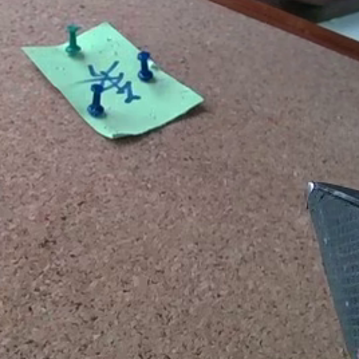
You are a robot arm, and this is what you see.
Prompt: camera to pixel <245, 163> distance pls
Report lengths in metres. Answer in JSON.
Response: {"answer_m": 0.219}

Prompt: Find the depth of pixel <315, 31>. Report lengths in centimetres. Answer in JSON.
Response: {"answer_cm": 31.1}

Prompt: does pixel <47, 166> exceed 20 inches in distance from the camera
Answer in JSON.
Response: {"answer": false}

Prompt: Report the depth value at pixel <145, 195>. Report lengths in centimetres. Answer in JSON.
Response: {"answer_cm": 19.4}

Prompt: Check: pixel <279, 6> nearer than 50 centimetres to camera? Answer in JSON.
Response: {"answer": true}

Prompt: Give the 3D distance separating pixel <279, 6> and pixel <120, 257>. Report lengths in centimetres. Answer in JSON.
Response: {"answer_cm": 23.4}

